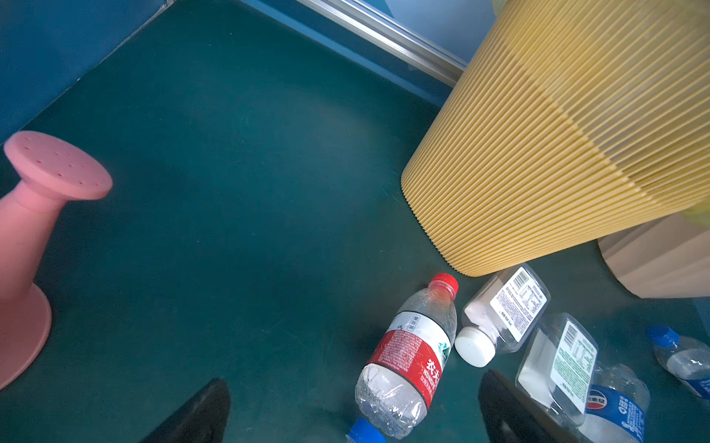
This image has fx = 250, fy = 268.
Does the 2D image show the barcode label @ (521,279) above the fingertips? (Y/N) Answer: Y.
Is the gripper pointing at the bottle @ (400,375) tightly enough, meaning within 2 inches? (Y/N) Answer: N.
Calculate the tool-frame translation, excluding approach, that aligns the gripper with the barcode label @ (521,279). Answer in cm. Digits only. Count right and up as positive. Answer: [23.2, -10.1]
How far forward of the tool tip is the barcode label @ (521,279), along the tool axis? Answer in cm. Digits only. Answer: 21.3
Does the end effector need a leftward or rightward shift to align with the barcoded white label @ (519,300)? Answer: right
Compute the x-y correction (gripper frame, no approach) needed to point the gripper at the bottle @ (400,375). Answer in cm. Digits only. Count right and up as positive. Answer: [4.2, -9.2]
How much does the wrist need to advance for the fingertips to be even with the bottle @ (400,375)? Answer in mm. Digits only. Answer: 74
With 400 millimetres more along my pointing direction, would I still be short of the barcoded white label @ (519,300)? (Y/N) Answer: N.
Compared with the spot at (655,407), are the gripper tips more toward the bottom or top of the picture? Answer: Top.
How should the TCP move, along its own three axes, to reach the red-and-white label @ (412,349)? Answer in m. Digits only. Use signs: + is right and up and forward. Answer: [0.056, -0.087, 0.093]
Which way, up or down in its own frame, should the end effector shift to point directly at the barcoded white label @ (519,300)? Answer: down
